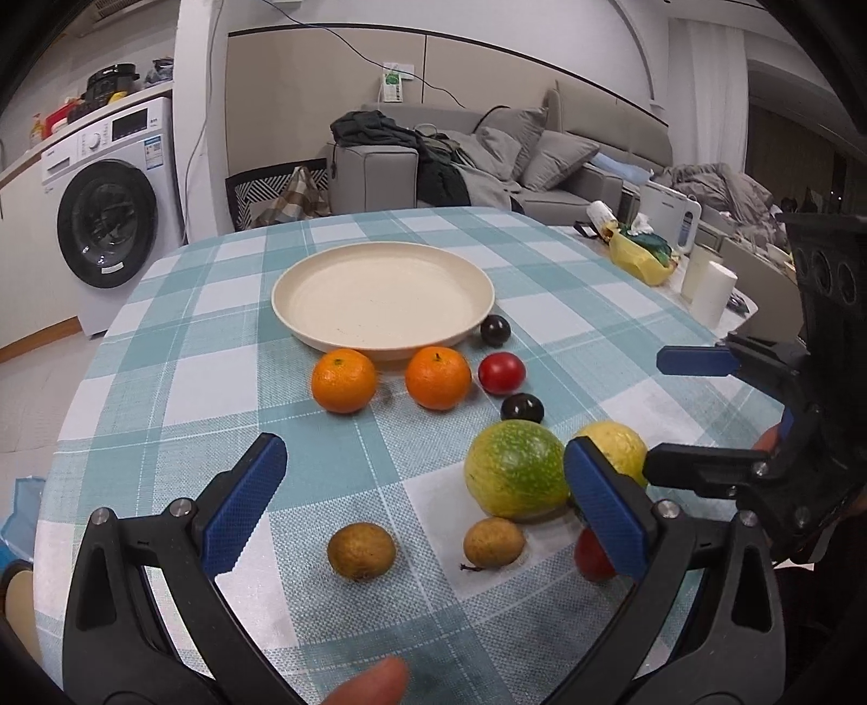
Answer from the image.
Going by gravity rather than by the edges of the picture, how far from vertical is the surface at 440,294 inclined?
88 deg
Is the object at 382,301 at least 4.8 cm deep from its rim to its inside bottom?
No
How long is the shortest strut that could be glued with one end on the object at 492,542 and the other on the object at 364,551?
3.1 cm
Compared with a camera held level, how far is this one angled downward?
39 deg
